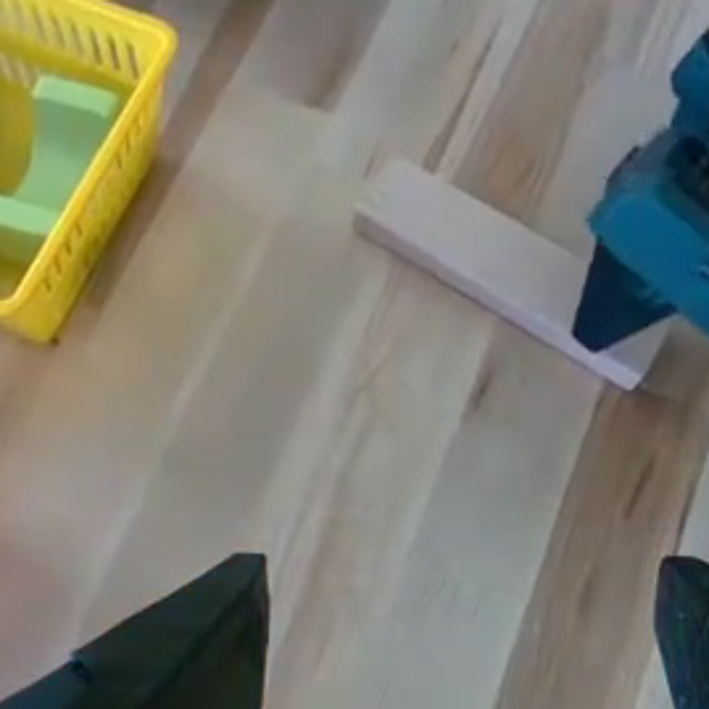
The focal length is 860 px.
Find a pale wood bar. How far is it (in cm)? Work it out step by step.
Position in the image: (478, 259)
Endpoints: (370, 185), (655, 355)
Span in the image = √((655 − 370)² + (355 − 185)²) = 332 px
Physical span ≈ 12.2 cm
Distance = focal length × physical span ÷ span in the image = 860 × 12.2 ÷ 332 = 31.6 cm
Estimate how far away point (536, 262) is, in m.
0.31
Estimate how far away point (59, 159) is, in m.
0.30
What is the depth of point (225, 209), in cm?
32.4
